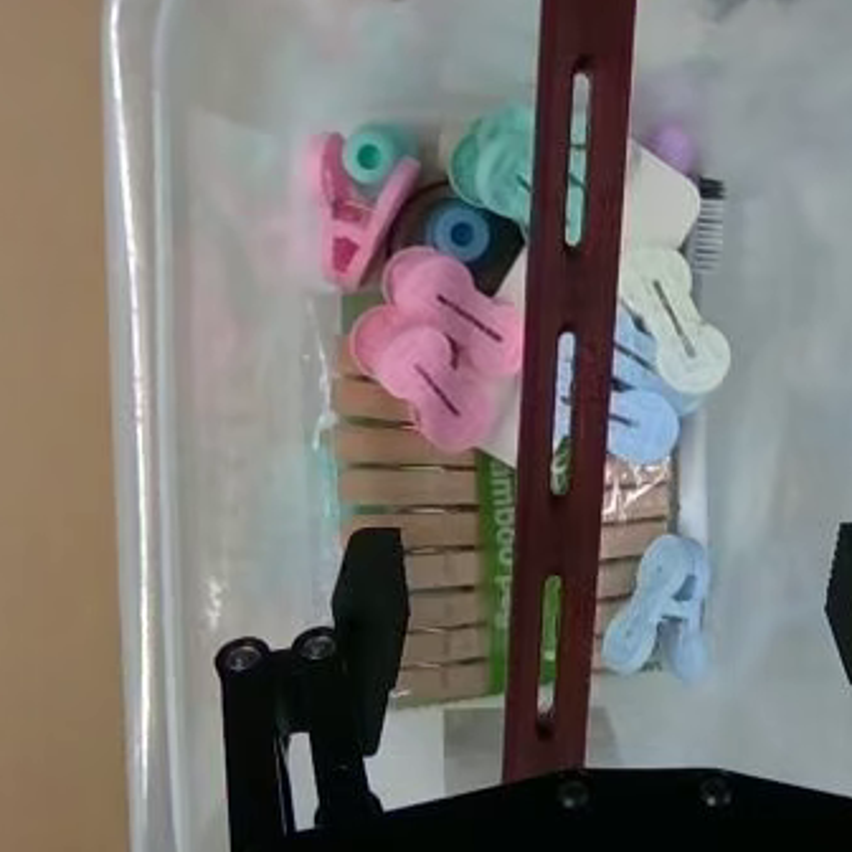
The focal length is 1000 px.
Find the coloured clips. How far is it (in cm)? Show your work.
Pixel: (467, 303)
Opposite edges: (400, 400), (483, 294)
Apparent size = sqrt((483 - 400)^2 + (400 - 294)^2) = 135 px
True size: about 4.5 cm
Depth = focal length * true size / apparent size = 1000 * 4.5 / 135 = 33.3 cm
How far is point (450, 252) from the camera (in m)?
0.340
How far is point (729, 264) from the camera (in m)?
0.380
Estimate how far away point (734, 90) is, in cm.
31.5
